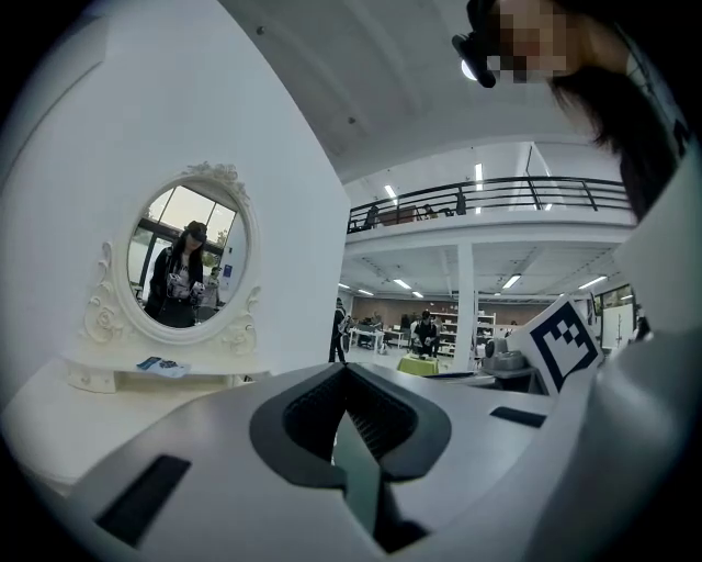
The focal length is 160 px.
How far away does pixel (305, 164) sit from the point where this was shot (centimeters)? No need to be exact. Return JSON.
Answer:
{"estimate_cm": 88}
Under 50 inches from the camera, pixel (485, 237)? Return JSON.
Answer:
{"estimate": false}
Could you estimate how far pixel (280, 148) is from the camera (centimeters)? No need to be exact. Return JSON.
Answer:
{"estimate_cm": 71}
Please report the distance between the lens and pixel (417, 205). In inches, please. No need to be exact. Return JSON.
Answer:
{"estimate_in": 130}
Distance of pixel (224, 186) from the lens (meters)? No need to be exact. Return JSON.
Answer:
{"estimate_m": 0.51}
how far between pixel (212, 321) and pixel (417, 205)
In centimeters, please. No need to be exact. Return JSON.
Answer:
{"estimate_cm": 389}
